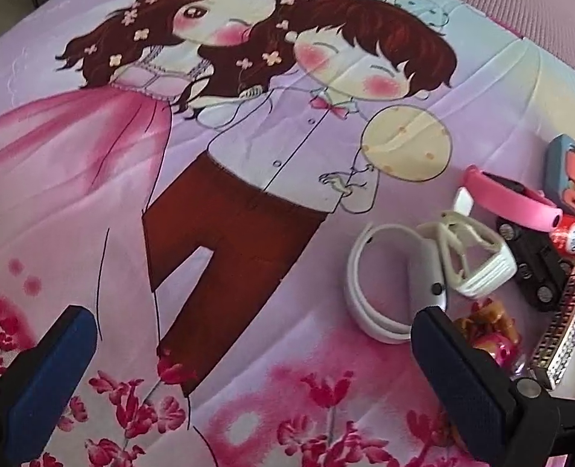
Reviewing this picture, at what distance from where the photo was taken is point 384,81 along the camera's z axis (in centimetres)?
24.8

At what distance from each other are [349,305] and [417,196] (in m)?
0.084

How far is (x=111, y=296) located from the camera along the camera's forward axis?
0.167 meters

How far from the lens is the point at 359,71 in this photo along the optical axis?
24.9cm

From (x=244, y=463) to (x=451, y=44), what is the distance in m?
0.344

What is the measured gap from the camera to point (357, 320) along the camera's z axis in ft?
0.557

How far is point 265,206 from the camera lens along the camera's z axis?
7.80 inches

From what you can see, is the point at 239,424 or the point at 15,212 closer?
the point at 239,424

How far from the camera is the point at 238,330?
6.63 inches

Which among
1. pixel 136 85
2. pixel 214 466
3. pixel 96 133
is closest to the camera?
pixel 214 466

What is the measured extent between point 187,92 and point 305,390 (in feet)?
0.640

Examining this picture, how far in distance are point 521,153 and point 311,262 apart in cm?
18.5

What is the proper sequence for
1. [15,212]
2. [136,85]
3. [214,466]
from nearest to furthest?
[214,466], [15,212], [136,85]

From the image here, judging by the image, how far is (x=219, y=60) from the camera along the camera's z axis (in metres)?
0.243

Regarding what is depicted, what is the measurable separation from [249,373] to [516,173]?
21.8 centimetres

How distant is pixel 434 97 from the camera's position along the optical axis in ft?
0.808

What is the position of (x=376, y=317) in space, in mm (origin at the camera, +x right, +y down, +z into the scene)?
(41, 38, 162)

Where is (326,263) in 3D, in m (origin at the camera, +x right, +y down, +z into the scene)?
(0.020, 0.015, 0.188)

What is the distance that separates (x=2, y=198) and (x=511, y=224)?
30.0 centimetres

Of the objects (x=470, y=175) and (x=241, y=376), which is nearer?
(x=241, y=376)

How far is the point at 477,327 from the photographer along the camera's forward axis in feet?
0.554

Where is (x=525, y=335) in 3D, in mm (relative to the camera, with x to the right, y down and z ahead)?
(141, 62, 180)

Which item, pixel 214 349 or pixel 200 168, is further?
pixel 200 168
